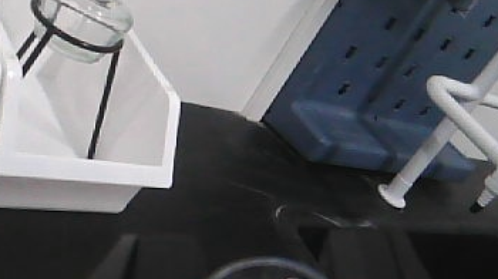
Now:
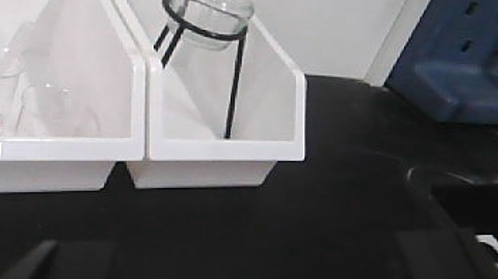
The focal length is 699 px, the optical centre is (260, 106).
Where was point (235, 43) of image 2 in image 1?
[108, 56]
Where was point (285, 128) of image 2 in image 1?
[153, 153]
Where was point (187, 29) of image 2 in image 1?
[55, 35]
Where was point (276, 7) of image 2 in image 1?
[157, 28]
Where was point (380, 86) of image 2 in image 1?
[257, 121]
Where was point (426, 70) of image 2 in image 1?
[303, 109]
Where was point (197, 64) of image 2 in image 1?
[64, 77]
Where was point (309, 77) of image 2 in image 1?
[185, 105]
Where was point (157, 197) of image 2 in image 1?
[0, 217]
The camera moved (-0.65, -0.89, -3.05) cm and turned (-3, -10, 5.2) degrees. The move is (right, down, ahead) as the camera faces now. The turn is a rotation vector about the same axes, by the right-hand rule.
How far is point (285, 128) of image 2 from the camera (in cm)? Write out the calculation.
Match in image 1: (153, 153)
Lens distortion: small
With the camera's turn undone = (153, 153) rotated by (3, 10, -5.2) degrees = (279, 120)
Disparity in y = 120 - 128 = -8 px, too small to triangulate
Estimated depth ≈ 63.9 cm
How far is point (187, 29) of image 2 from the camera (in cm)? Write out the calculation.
Match in image 1: (55, 35)
Lens distortion: small
With the camera's turn undone = (55, 35) rotated by (3, 10, -5.2) degrees = (174, 14)
Disparity in y = 14 - 29 = -15 px
Pixels from centre = 14 - 106 = -92 px
Depth = (focal length * move down - pixels from centre * move ahead) / disparity = (699 * (-0.89) - (-92) * (-3.05)) / (-15) = (-622.11 - 280.6) / (-15) = -902.71 / (-15) = 60.2 cm
